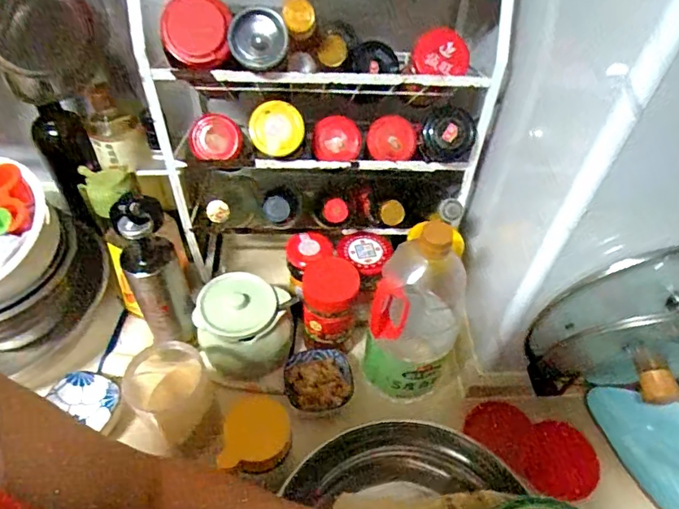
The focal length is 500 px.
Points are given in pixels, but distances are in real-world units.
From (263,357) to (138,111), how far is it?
36.7 cm

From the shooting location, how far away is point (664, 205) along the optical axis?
1.444 feet

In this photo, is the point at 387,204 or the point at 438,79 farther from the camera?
the point at 387,204

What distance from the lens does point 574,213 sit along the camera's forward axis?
1.488ft

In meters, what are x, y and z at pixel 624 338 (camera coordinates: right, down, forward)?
(0.332, 0.098, 0.567)

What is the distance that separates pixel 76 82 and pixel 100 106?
1.67 inches

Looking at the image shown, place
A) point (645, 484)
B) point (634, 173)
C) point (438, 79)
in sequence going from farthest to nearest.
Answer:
point (645, 484)
point (438, 79)
point (634, 173)

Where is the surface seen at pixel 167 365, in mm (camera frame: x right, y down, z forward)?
(-234, 152, 684)

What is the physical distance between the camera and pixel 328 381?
660 millimetres

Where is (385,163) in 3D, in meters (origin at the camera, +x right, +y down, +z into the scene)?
(0.060, -0.117, 0.641)

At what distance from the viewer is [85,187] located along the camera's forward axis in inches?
28.47

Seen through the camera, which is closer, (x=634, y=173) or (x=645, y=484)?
(x=634, y=173)

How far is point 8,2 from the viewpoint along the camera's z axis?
0.55 metres

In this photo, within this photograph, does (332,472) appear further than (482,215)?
No

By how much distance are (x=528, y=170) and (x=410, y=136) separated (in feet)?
0.53

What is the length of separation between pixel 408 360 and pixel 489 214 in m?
0.24

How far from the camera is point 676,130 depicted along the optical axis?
0.38 m

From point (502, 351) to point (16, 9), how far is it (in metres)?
0.70

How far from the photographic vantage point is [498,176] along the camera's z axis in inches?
26.13

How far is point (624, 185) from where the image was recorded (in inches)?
16.64

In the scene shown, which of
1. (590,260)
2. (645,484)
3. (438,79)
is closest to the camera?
(590,260)

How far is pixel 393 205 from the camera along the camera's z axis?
25.99 inches

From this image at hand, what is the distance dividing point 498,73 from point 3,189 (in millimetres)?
631
